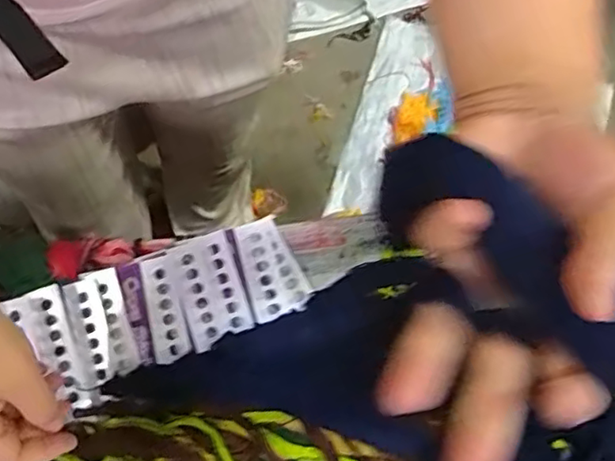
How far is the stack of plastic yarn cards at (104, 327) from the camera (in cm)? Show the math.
Opposite edges: (82, 274), (112, 378)
Physical size ≈ 9.3 cm
Apparent size = √((112 - 82)² + (378 - 274)²) = 108 px
Focal length ≈ 600 px
Depth = focal length · physical size / apparent size = 600 · 9.3 / 108 = 51.7 cm
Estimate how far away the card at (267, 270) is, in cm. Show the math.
Opposite edges: (256, 220), (288, 313)
Physical size ≈ 9.1 cm
Apparent size = √((288 - 256)² + (313 - 220)²) = 98 px
Depth = focal length · physical size / apparent size = 600 · 9.1 / 98 = 55.7 cm
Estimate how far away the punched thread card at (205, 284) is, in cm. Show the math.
Opposite edges: (188, 239), (220, 338)
Physical size ≈ 9.2 cm
Apparent size = √((220 - 188)² + (338 - 239)²) = 104 px
Depth = focal length · physical size / apparent size = 600 · 9.2 / 104 = 53.1 cm
